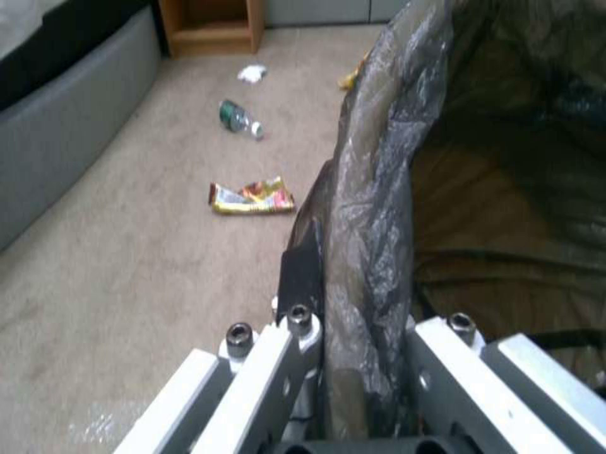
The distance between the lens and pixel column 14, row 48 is 67.6 centimeters.
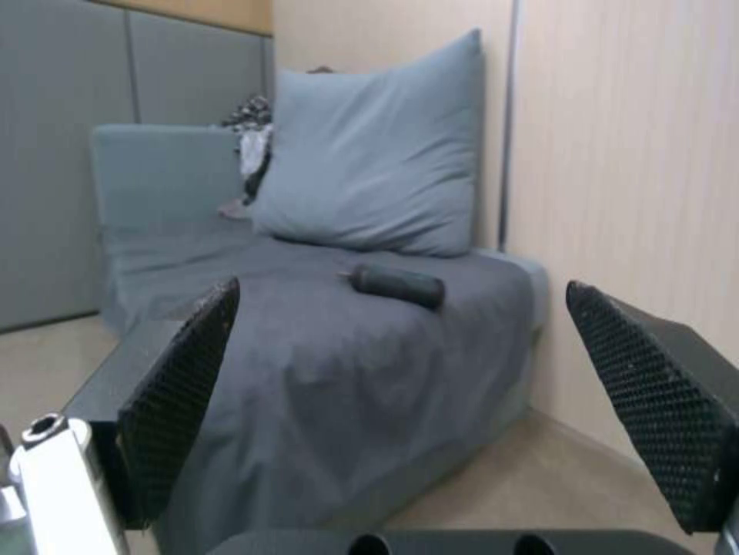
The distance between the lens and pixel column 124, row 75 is 152.7 centimeters.
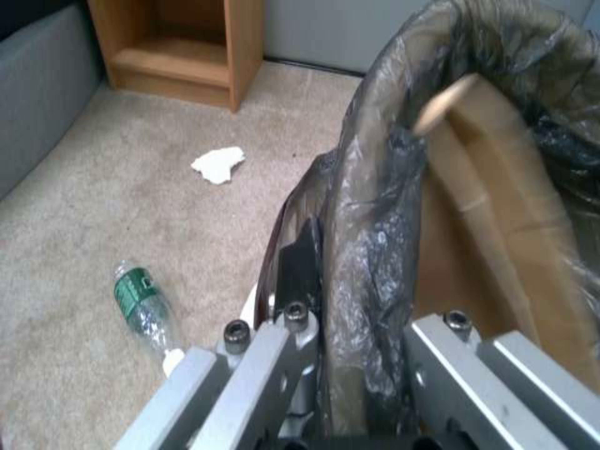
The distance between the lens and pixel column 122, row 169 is 71.2 centimeters.
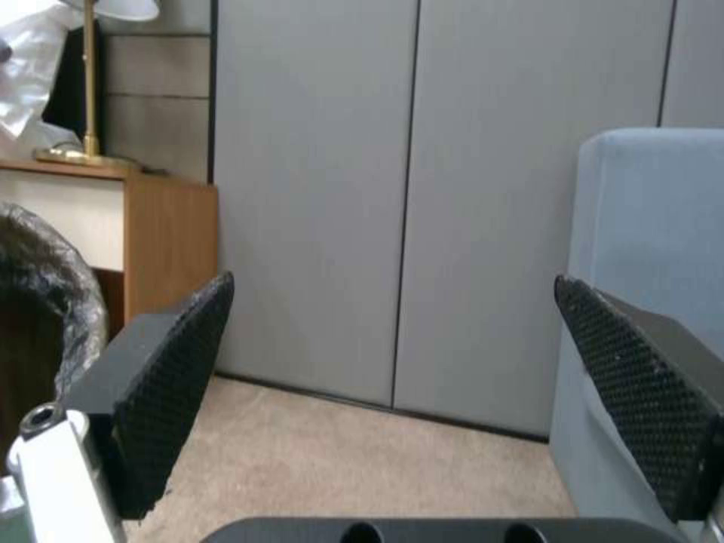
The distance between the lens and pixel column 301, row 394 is 109.0 centimeters.
